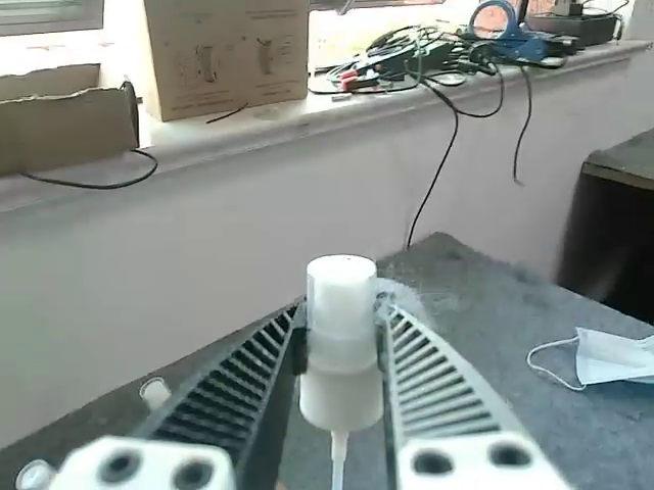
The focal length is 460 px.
Relative to the camera, the face mask at (604, 356) sits at a depth of 51.6 cm.
Relative to the camera, the spot at (127, 143) sits at a depth of 37.0 cm.
Relative to the camera, the spot at (424, 238) sits at a depth of 79.8 cm.
Relative to the camera, the spot at (8, 436) sits at a depth of 45.4 cm.
